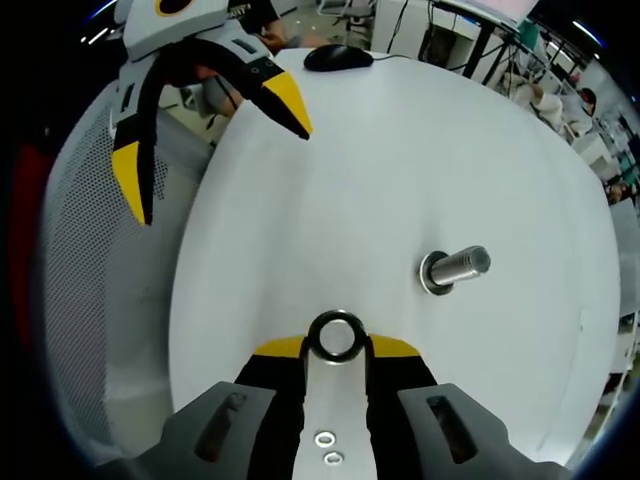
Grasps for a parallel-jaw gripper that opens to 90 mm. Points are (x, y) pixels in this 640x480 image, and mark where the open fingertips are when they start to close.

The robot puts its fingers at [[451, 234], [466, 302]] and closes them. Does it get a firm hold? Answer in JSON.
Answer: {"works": true}

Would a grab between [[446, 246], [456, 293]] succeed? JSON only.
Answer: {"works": true}

